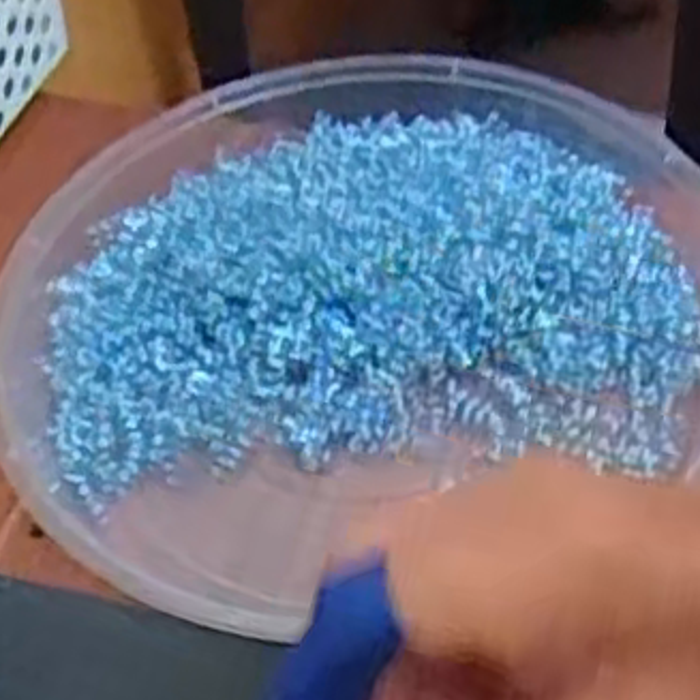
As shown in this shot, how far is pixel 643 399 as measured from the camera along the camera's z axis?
405mm

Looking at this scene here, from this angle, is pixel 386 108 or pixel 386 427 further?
pixel 386 108

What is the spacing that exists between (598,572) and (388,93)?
27.7 centimetres

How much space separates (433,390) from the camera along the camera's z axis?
413mm

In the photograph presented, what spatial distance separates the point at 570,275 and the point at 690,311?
40mm

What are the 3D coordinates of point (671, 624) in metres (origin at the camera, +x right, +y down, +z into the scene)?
(0.060, 0.051, 0.243)

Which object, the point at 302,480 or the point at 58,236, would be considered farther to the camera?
the point at 58,236

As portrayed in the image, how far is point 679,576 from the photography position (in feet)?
0.81

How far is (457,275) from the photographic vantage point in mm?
420

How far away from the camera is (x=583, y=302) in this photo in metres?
0.42

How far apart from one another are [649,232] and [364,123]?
0.371 ft

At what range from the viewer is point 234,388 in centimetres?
42.0

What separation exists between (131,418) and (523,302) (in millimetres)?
130

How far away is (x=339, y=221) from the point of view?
427 mm

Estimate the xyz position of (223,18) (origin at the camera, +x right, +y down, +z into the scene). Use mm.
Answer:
(-100, -265, 1040)

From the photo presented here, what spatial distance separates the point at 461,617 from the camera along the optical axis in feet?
0.80

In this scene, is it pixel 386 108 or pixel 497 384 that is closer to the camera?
pixel 497 384

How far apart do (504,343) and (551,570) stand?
0.588ft

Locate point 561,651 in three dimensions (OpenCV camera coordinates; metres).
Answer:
(0.039, 0.055, 0.241)

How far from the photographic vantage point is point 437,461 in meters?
0.40

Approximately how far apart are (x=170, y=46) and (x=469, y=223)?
663 millimetres
